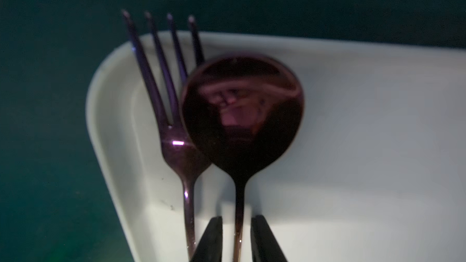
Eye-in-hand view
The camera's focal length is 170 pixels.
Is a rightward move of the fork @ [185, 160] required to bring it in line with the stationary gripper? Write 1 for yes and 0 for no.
1

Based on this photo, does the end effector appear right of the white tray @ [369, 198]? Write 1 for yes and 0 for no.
0

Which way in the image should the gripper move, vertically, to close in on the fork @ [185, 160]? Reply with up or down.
up

